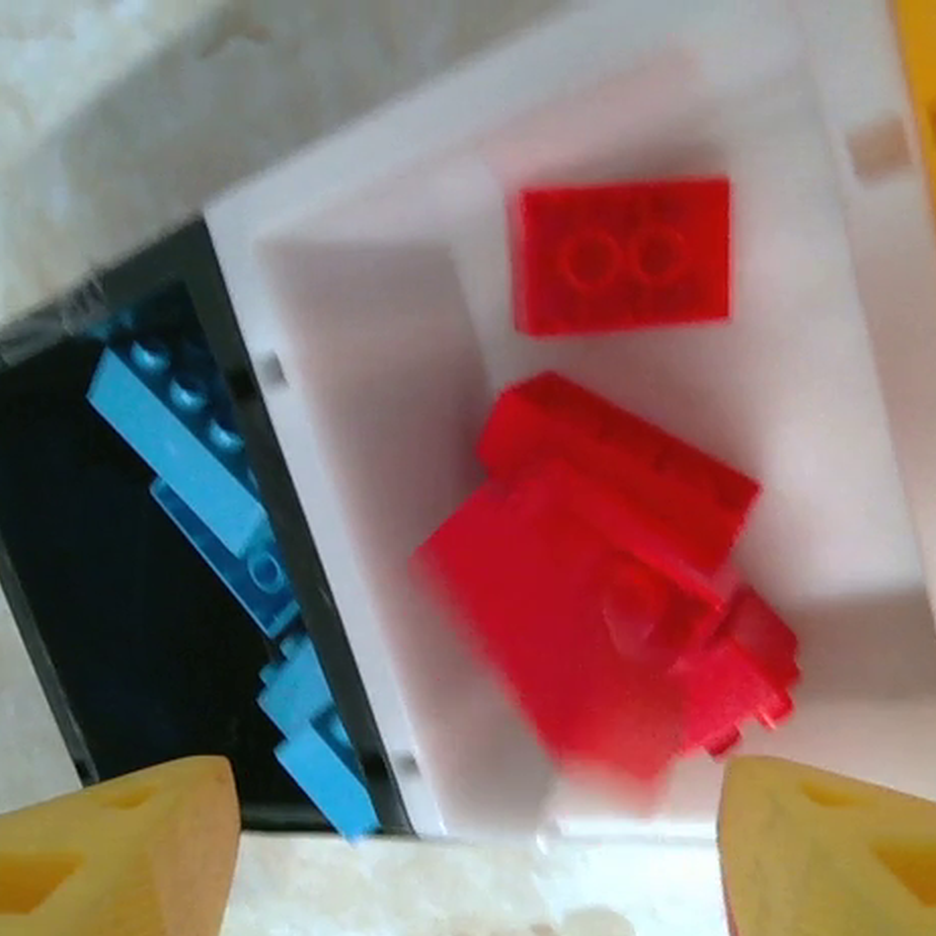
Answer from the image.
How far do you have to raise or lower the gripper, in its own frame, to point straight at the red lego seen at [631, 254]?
4.4 centimetres up

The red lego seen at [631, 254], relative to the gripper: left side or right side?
right

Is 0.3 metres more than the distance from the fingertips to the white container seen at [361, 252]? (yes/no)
yes

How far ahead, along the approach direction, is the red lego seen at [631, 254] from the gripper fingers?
11.2 centimetres

